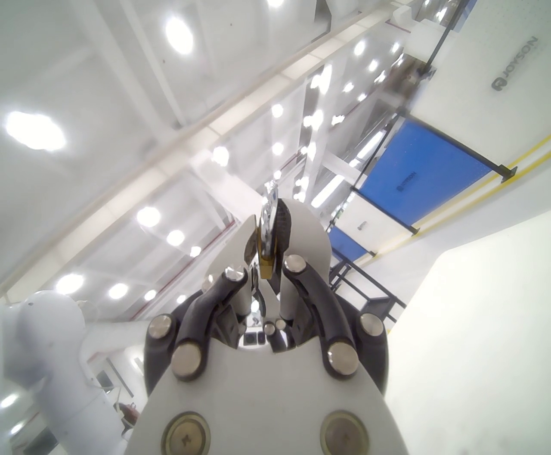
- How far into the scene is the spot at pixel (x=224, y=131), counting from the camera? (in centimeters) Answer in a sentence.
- The spot at pixel (x=224, y=131) sits 321.3 cm from the camera.
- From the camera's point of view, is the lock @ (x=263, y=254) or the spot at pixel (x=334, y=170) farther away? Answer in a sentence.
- Checking the spot at pixel (x=334, y=170) against the lock @ (x=263, y=254), the farther from the camera turns out to be the spot at pixel (x=334, y=170).
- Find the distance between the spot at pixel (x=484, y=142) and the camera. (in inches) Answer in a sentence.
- The camera is separated from the spot at pixel (x=484, y=142) by 66.8 in.
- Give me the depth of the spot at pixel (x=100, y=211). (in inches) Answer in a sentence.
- Along the camera's viewing axis, the spot at pixel (x=100, y=211) is 112.1 in out.
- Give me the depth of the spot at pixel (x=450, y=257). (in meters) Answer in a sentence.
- The depth of the spot at pixel (x=450, y=257) is 0.530 m.
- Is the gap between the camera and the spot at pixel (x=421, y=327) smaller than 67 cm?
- yes
